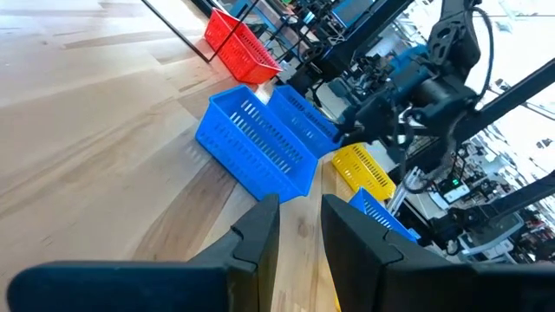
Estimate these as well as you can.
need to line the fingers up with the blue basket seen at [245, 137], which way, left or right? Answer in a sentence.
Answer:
The lateral correction needed for the blue basket seen at [245, 137] is to the left.
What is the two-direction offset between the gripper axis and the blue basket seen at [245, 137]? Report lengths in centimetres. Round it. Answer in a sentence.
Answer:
Aligning the claw with the blue basket seen at [245, 137] in gripper coordinates takes 5 centimeters left and 3 centimeters down.
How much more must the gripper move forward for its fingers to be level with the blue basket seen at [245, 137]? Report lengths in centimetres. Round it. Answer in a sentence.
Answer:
Ignoring sideways offset, the blue basket seen at [245, 137] is ahead of the fingertips along the gripper's axis by 20 centimeters.
